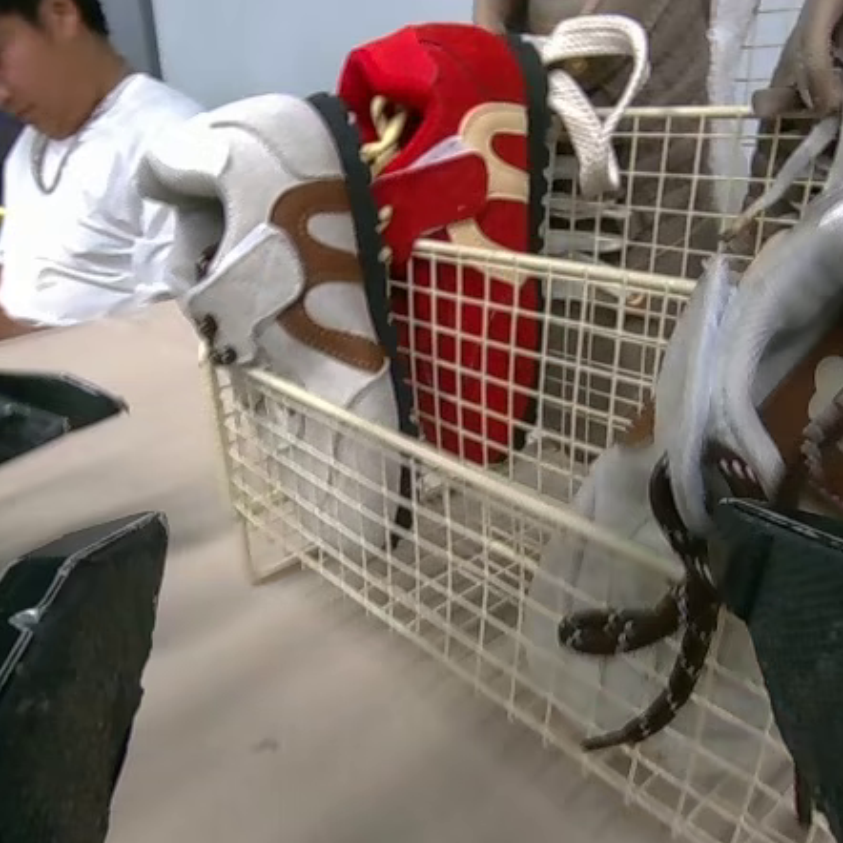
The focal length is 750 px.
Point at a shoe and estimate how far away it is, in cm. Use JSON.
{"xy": [451, 103], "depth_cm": 23.9}
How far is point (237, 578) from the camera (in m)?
0.316
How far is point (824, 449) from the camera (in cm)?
11.7
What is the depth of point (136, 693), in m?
0.088
